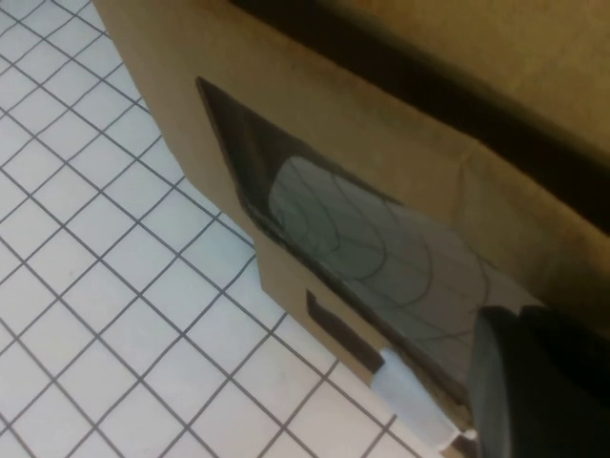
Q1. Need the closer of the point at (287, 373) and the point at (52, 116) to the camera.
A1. point at (287, 373)

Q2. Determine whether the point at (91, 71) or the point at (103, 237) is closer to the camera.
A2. point at (103, 237)

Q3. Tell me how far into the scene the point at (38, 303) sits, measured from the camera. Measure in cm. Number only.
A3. 43.2

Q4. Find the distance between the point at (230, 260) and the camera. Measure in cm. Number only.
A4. 42.5

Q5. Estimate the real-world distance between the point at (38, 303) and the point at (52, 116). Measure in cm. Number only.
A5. 18.8

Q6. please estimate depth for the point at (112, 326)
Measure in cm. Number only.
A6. 41.3

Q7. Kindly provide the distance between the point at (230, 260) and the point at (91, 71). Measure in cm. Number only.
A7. 26.0

